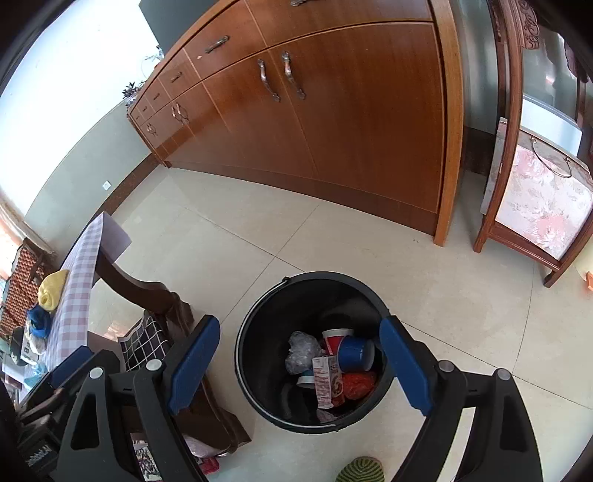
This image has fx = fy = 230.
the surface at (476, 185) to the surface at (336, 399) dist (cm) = 83.8
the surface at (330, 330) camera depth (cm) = 47.4
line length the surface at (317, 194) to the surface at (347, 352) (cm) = 57.8
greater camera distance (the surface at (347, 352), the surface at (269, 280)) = surface at (269, 280)
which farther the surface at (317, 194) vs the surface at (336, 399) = surface at (317, 194)
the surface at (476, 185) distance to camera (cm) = 62.6
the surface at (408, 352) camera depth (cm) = 7.9
